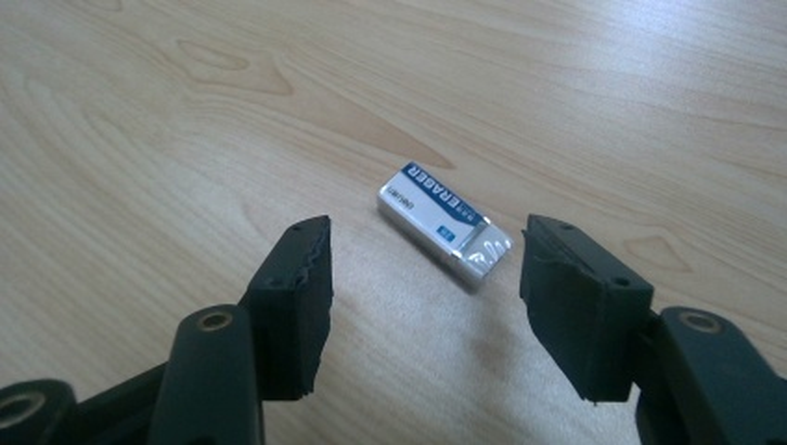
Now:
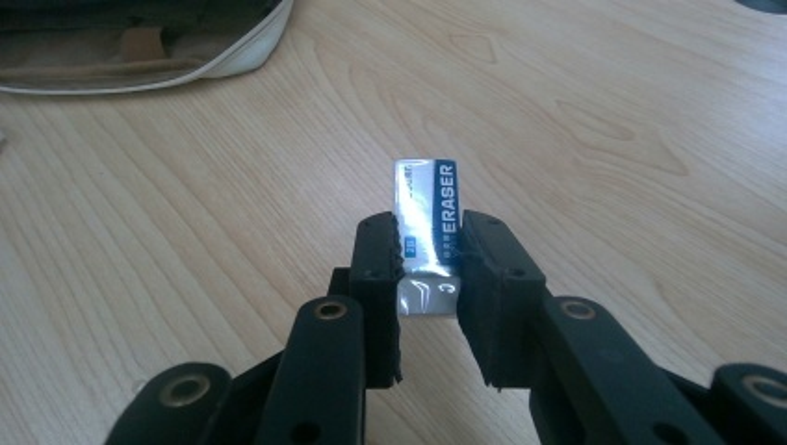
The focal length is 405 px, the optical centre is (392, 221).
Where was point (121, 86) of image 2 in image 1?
out of view
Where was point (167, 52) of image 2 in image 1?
out of view
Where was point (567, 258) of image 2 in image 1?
[156, 197]
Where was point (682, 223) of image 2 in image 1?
[278, 140]
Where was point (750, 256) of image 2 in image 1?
[335, 160]
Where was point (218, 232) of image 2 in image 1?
out of view
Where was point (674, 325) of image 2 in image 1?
[253, 241]
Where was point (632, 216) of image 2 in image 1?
[231, 142]
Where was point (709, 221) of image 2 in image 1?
[305, 134]
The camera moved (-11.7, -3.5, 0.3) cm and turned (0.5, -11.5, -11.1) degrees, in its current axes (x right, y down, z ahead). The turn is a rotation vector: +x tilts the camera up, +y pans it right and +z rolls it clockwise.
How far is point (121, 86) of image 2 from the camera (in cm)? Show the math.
In image 1: out of view, so can't triangulate
Depth ≈ 21.3 cm
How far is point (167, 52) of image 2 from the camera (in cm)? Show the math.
In image 1: out of view, so can't triangulate
Depth ≈ 21.7 cm
